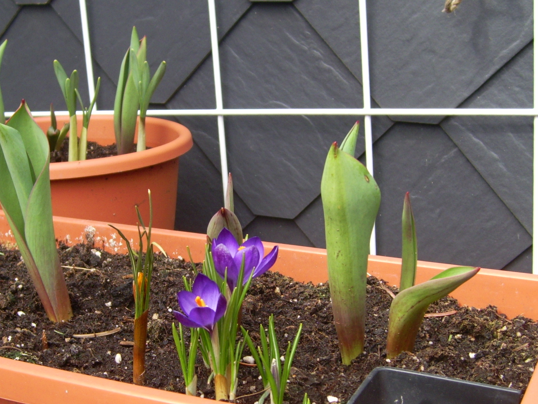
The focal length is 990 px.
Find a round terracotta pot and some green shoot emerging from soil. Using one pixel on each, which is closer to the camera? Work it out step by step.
Round terracotta pot: at (76, 179), depth ≈ 82.2 cm
Green shoot emerging from soil: at (140, 288), depth ≈ 58.2 cm
Comparison: 58.2 < 82.2
Answer: green shoot emerging from soil
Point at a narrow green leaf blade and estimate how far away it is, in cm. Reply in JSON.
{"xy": [348, 243], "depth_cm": 57.7}
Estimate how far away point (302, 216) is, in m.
1.02
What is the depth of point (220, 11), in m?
0.98
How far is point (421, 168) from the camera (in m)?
0.93
